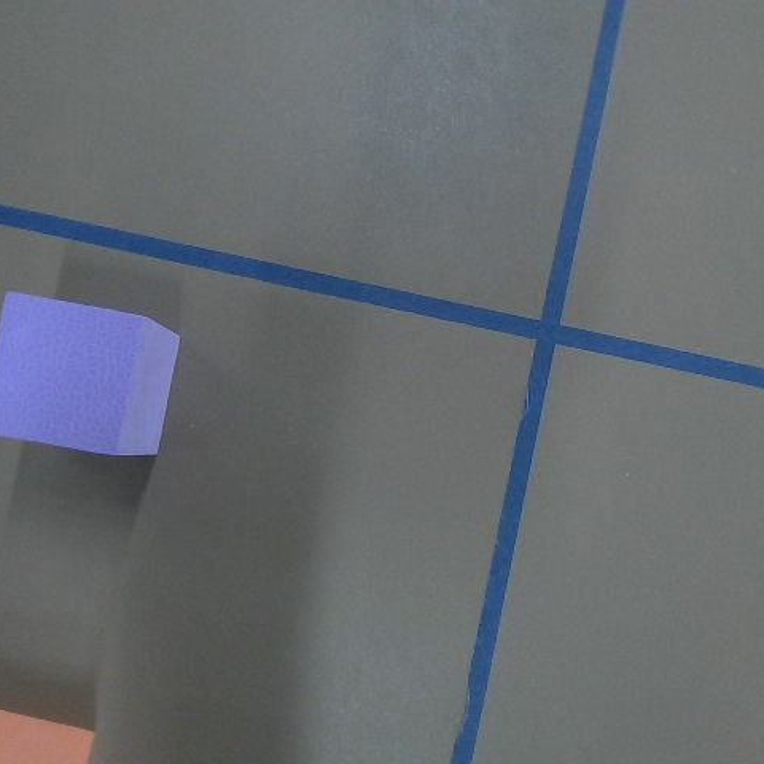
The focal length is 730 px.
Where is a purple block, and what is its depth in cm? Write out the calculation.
Location: (78, 373)
Edge pixels: (66, 446), (92, 307)
Size in pixels = sqrt((92 - 66)^2 + (446 - 307)^2) = 141 px
Real size ≈ 6.0 cm
Depth = focal length * real size / size in pixels = 730 * 6.0 / 141 = 31.1 cm
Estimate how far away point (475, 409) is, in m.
0.374
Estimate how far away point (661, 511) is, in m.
0.372
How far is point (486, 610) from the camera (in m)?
0.368
